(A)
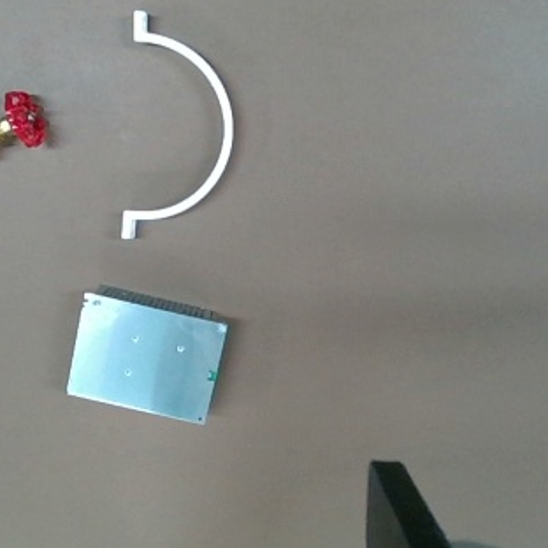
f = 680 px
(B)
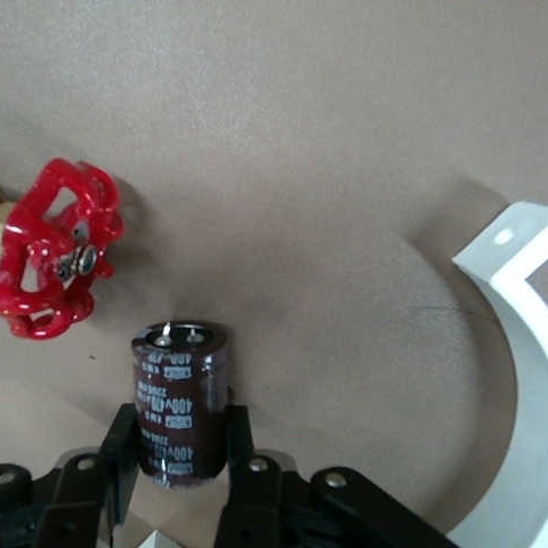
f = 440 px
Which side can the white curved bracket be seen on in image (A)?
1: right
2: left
2

